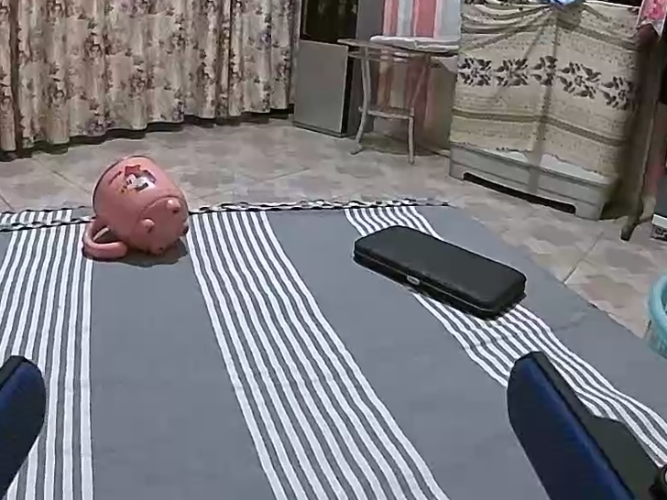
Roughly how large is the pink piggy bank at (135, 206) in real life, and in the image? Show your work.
Physical span ≈ 8.8 cm
Edges: (135, 156), (135, 248)
Span in pixels = 248 - 156 = 92 px
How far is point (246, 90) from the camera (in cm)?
318.6
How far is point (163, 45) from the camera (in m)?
2.786
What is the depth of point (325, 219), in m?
0.614
